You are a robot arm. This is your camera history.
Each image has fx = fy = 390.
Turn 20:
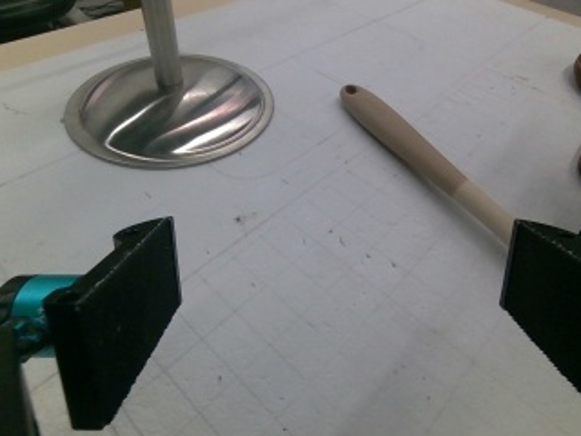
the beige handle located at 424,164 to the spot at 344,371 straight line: 0.142m
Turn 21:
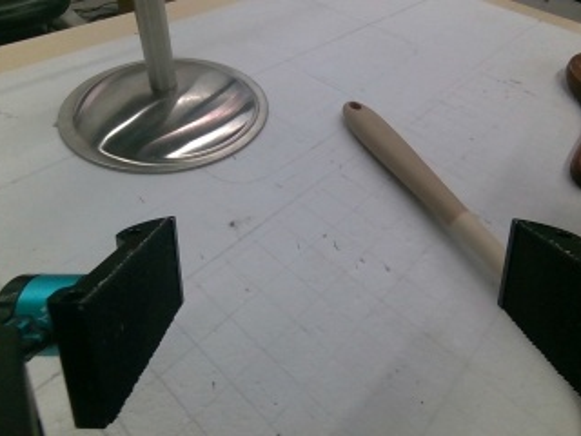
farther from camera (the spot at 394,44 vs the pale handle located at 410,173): the spot at 394,44
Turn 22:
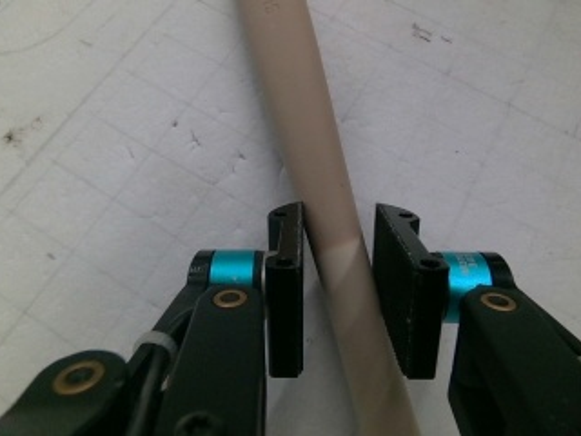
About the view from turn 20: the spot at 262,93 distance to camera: 0.308m
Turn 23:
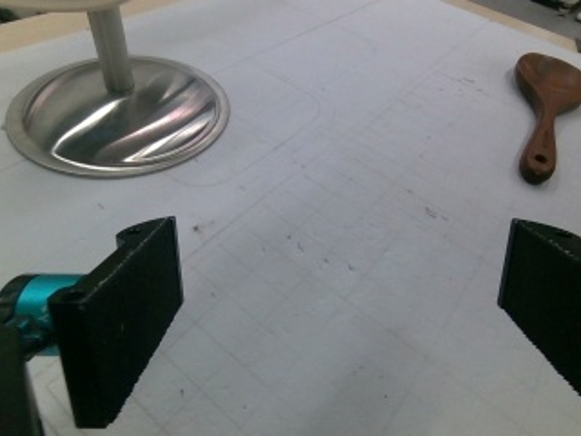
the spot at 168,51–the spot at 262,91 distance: 0.100m
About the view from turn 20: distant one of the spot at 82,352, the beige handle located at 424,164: the beige handle located at 424,164
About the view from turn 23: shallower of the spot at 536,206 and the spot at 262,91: the spot at 536,206
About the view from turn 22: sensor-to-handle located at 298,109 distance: 0.097m
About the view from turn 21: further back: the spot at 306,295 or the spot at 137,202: the spot at 137,202
